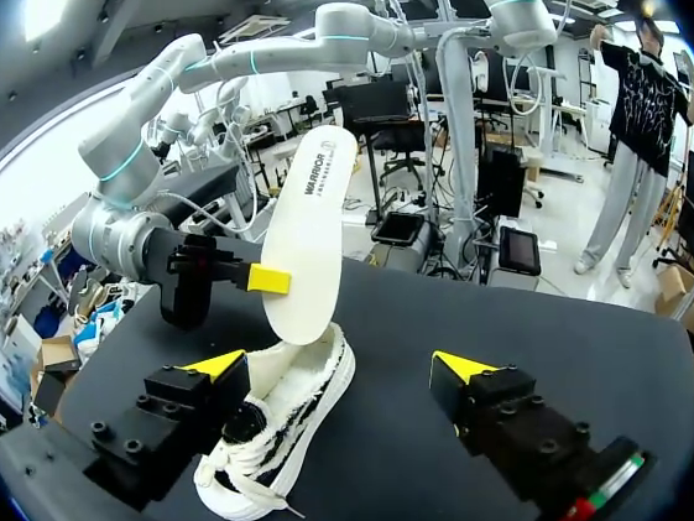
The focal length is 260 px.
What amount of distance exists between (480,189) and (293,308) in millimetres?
1408

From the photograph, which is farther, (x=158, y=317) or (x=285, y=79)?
(x=285, y=79)

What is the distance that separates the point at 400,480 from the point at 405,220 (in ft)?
3.92

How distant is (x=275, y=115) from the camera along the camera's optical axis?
483.7 centimetres

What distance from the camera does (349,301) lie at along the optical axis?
38.4 cm

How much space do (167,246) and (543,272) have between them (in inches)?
68.01

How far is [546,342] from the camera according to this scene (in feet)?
0.84

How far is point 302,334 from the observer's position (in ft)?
0.81

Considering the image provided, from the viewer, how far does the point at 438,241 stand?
1325 millimetres

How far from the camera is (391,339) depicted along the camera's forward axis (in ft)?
1.05

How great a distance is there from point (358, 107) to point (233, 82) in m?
0.80

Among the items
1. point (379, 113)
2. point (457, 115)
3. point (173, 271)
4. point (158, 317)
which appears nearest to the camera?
point (173, 271)

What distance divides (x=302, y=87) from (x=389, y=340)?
646.9 centimetres

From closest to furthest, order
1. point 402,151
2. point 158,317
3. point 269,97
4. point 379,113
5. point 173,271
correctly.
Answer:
point 173,271 < point 158,317 < point 379,113 < point 402,151 < point 269,97

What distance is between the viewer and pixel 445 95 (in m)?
0.73

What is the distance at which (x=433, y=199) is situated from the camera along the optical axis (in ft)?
4.10

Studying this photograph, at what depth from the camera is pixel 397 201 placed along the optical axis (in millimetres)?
1438

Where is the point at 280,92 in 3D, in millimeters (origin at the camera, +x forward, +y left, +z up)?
(4809, 1459, 3747)

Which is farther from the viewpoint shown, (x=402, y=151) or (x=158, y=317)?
(x=402, y=151)

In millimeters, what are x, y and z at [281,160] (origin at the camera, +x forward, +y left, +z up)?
(2874, 771, 1190)

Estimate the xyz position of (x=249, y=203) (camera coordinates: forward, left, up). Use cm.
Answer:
(186.2, 74.0, 43.5)

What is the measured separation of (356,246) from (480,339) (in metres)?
1.54

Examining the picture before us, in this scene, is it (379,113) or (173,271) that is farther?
(379,113)
